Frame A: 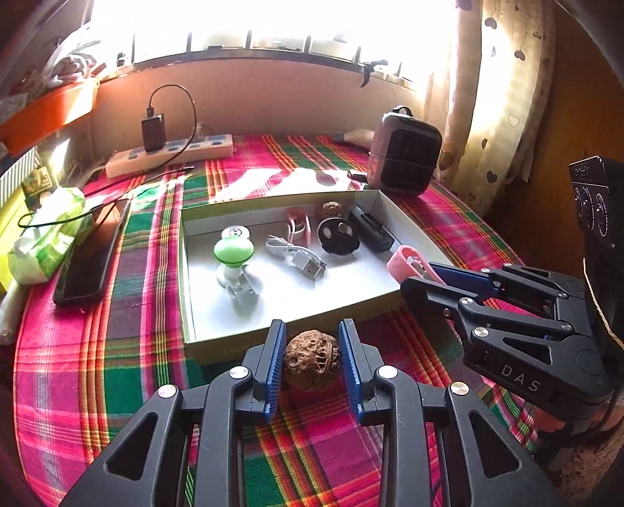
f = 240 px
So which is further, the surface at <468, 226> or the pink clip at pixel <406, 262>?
The surface at <468, 226>.
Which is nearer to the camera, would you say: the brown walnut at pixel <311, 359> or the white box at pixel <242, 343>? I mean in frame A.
The brown walnut.
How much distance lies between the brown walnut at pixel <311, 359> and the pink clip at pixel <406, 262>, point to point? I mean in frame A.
3.6 inches.
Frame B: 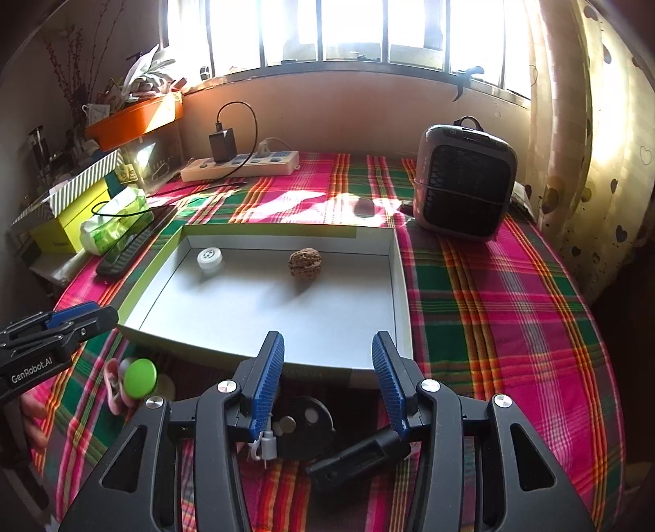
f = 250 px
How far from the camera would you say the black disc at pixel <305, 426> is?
5.1 inches.
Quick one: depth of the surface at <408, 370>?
3.4 inches.
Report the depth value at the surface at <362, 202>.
13.6 inches.
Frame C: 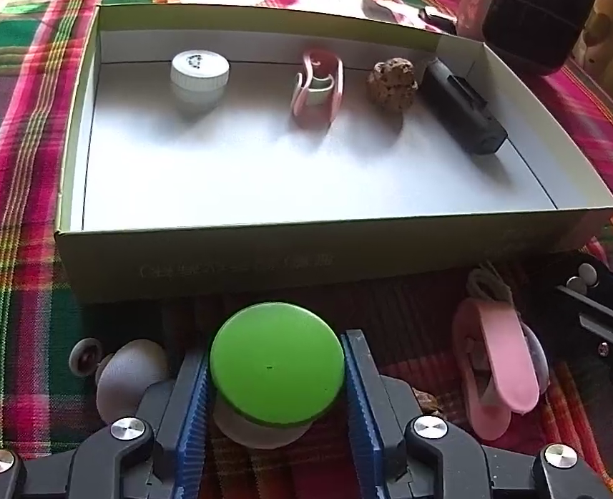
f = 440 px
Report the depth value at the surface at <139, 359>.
4.1 inches.
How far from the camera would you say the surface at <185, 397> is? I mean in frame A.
2.5 inches.
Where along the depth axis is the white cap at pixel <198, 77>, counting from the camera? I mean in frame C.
7.1 inches.
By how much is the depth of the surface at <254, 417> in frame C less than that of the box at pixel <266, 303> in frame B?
5.0 inches.
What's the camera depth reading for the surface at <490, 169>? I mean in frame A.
27.0 inches.
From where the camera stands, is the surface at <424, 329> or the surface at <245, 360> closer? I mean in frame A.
The surface at <245, 360>.
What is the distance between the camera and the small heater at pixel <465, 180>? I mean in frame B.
9.0 inches.
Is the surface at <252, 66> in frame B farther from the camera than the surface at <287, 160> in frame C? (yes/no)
Yes.
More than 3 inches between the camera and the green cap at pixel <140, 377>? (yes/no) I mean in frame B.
Yes.
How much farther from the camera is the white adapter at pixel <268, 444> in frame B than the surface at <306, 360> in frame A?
1.1 inches.
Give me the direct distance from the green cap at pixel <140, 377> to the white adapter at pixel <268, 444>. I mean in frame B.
4.1 inches.
